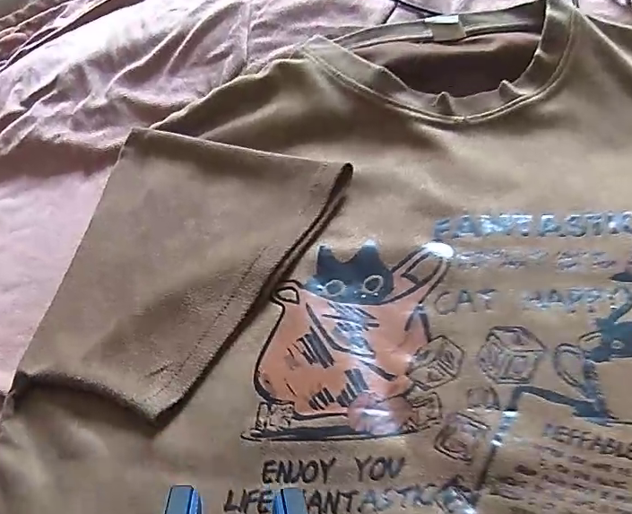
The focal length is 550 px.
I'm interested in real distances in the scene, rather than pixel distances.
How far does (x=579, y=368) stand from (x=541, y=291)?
1.46 inches

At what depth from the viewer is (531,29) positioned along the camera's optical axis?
0.32 m

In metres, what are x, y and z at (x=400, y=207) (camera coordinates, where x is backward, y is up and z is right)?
(-0.253, 0.023, 0.038)

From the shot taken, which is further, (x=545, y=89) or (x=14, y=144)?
(x=14, y=144)

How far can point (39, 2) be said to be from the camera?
68.8 centimetres

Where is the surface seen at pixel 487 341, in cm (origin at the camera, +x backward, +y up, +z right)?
(-19.0, -2.8, 6.1)

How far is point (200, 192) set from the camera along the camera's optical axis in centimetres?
30.4

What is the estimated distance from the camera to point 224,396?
20.1 cm

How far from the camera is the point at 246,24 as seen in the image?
425mm

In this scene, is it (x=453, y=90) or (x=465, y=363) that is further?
(x=453, y=90)

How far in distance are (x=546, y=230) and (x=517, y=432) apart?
0.10 m

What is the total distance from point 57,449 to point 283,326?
105 mm

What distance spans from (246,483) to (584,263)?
0.15 m

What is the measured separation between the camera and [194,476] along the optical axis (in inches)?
7.06

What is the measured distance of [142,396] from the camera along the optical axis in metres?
0.21

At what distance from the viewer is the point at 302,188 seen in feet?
0.92

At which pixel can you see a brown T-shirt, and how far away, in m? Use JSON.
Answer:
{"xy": [554, 161], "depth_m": 0.253}
